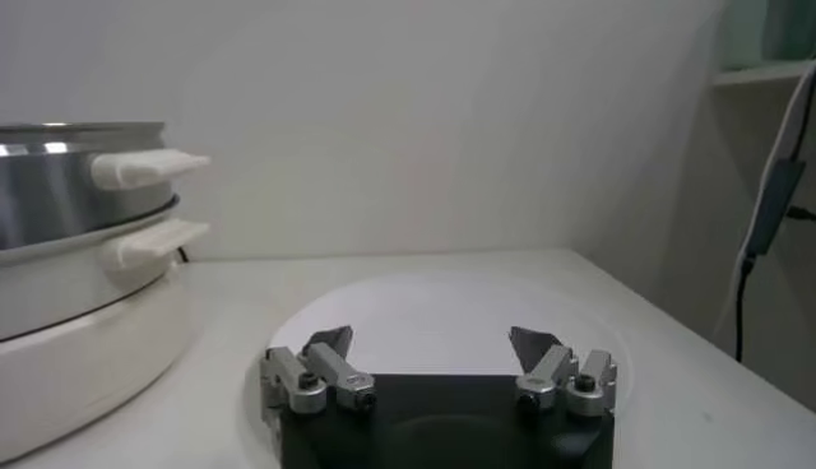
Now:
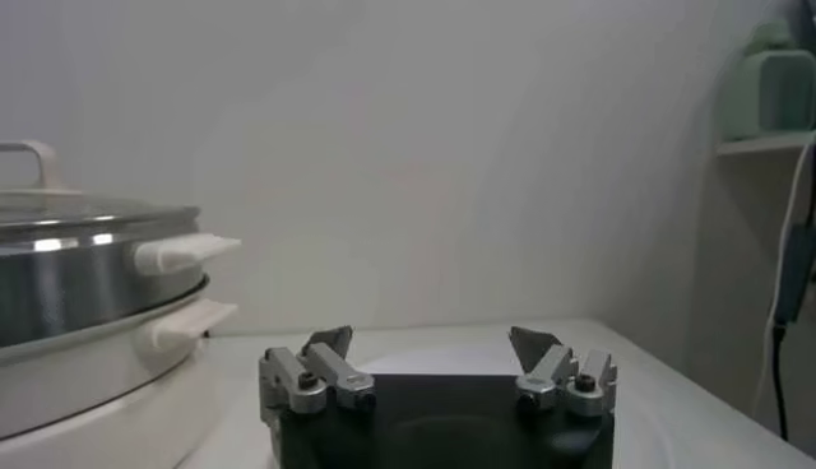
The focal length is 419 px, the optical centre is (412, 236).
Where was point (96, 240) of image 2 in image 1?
[48, 148]
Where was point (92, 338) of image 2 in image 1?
[52, 253]
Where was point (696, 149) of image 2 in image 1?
[692, 79]
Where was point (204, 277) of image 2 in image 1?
[174, 195]
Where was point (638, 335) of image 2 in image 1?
[613, 267]
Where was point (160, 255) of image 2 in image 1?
[118, 168]
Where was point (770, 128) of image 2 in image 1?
[771, 56]
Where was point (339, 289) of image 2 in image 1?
[319, 215]
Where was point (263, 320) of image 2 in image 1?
[242, 245]
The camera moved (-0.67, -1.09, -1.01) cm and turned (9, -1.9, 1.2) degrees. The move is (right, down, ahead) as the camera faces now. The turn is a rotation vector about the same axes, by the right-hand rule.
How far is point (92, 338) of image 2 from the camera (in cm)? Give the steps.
Match in image 1: (52, 253)
Lens distortion: small
Without the rotation = (52, 253) rotated by (-9, 1.9, -1.2) degrees = (70, 326)
Parallax in x = 70 - 92 = -22 px
Pixels from centre = 70 - 412 = -342 px
Depth = (focal length * move right - pixels from centre * move ahead) / parallax = (419 * (-0.67) - (-342) * (-1.01)) / (-22) = (-280.73 - 345.42) / (-22) = -626.15 / (-22) = 28.5 cm
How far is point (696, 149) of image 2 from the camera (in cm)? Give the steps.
Match in image 1: (692, 79)
Lens distortion: small
Without the rotation = (692, 79) rotated by (-9, 1.9, -1.2) degrees = (696, 142)
Parallax in y = 142 - 149 = -7 px, too small to triangulate
Estimated depth ≈ 65.5 cm
